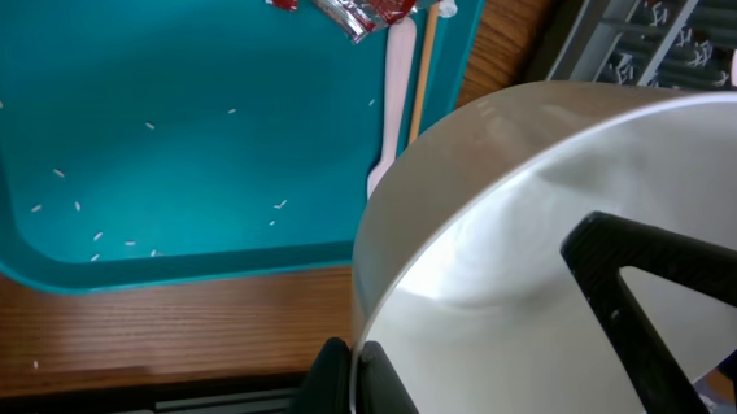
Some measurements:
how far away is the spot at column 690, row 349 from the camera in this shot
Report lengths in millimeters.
134 millimeters, roughly.
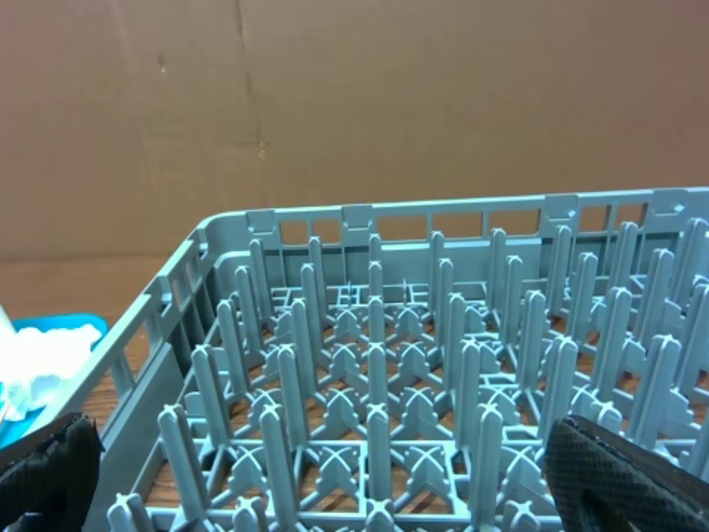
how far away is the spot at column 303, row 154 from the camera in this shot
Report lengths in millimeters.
581 millimeters, roughly.
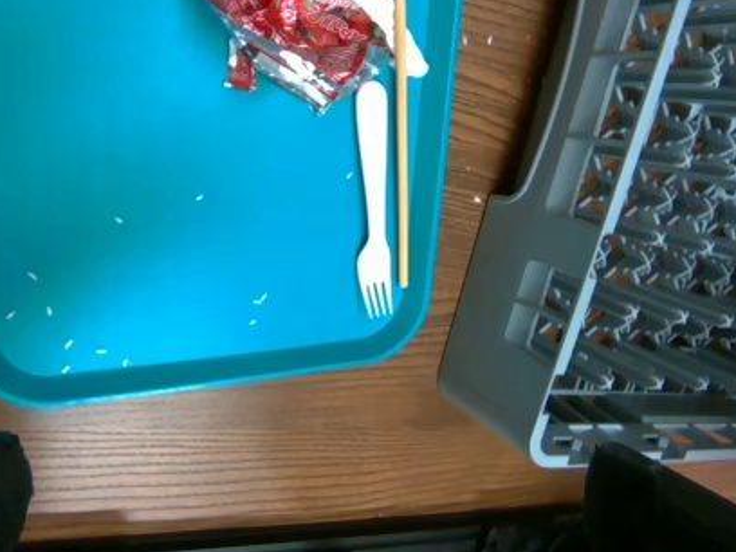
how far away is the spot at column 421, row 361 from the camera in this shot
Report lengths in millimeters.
472 millimeters, roughly.
